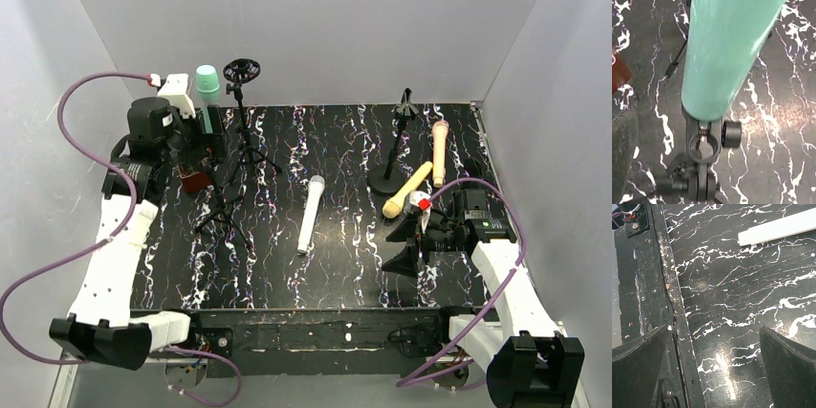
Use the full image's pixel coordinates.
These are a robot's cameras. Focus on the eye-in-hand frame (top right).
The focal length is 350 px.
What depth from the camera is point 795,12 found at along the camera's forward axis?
1.714 feet

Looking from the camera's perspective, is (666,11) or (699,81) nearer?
(699,81)

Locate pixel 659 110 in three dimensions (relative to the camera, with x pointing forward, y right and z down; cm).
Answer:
(47.9, -7.3, 1.1)

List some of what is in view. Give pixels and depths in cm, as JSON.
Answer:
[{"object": "small tripod stand", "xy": [698, 166], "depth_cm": 20.7}]

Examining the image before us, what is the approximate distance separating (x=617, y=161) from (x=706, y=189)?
0.084 meters

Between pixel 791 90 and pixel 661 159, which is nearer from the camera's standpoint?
pixel 661 159

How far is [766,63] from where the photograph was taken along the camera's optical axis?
504 millimetres

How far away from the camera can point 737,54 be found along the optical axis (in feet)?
0.465

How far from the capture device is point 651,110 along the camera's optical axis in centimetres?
47.8

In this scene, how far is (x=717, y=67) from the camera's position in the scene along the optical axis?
0.505ft

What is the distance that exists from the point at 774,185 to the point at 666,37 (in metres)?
0.254

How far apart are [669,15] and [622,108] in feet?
0.486

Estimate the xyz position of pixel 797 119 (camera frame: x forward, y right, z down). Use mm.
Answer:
(493, 120, 24)

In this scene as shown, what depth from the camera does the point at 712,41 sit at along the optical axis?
0.136m

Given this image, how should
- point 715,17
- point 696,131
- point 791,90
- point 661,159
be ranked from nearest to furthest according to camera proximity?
point 715,17 → point 696,131 → point 661,159 → point 791,90

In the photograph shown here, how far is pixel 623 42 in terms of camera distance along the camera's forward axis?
19.31 inches

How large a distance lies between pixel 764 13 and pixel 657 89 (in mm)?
381

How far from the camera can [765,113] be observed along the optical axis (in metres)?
0.490
